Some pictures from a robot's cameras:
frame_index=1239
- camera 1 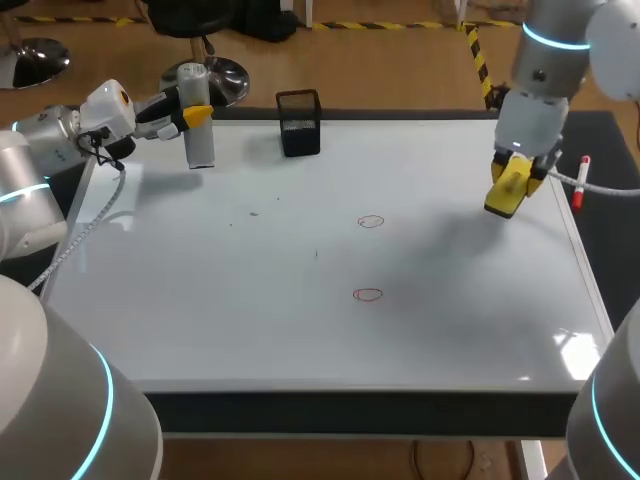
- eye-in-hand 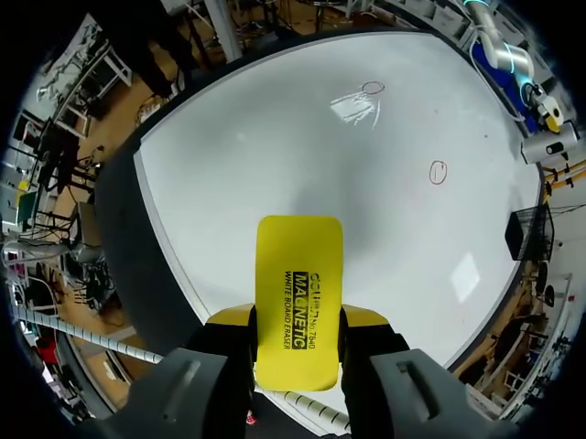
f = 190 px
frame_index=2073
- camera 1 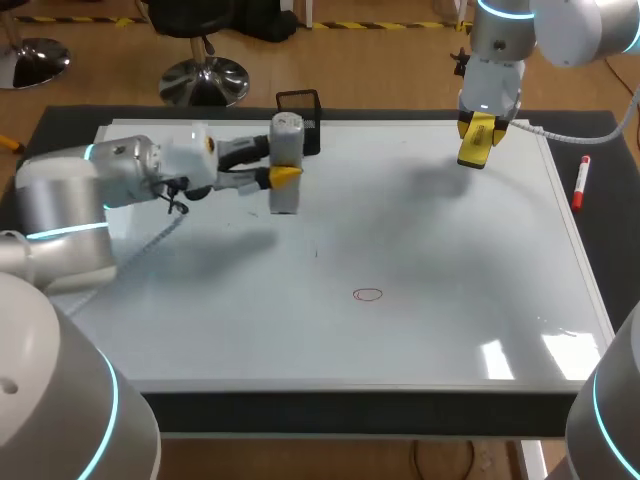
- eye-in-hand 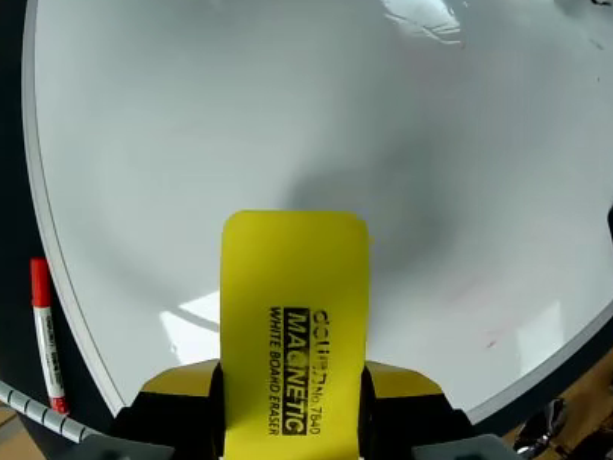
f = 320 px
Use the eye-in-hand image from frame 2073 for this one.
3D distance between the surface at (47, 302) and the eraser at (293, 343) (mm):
214
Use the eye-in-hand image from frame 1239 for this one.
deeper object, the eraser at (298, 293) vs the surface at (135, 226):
surface at (135, 226)
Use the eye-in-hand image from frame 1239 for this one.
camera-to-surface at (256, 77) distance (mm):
228
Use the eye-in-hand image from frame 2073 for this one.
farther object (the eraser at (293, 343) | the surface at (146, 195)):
surface at (146, 195)
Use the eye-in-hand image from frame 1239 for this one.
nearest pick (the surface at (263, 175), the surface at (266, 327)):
surface at (266, 327)
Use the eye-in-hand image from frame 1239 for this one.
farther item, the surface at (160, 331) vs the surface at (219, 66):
surface at (219, 66)
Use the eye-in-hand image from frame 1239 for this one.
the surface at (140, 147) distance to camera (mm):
222
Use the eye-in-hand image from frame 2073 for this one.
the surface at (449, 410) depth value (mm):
67
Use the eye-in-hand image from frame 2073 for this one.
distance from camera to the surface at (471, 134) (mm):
190
